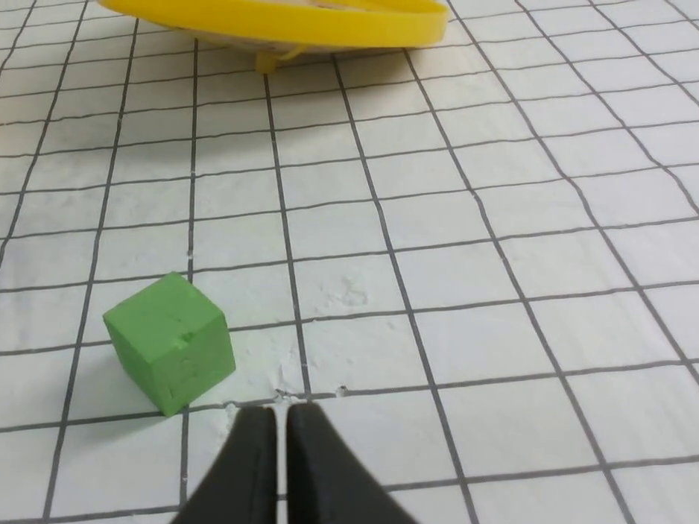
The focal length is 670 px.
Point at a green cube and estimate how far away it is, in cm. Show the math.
Location: (168, 330)
Opposite edges: (139, 292), (207, 389)
Size in the image = √((207 - 139)² + (389 - 292)²) = 118 px
Actual size ≈ 4.7 cm
Depth = focal length × actual size / size in the image = 670 × 4.7 / 118 = 26.7 cm
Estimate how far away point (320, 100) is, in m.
0.437
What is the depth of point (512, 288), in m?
0.298
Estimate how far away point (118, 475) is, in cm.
24.9
